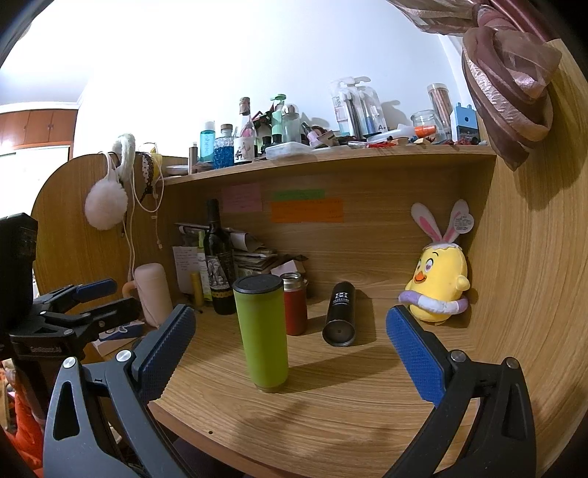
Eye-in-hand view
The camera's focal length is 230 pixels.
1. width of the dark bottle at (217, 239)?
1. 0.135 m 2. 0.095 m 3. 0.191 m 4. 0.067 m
4
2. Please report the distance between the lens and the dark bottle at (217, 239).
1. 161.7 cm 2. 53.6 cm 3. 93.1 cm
2
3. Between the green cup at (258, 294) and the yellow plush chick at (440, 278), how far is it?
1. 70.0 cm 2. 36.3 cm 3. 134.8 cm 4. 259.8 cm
2
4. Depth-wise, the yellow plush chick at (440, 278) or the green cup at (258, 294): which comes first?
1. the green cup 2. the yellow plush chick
1
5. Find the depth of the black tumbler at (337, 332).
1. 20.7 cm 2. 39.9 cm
2
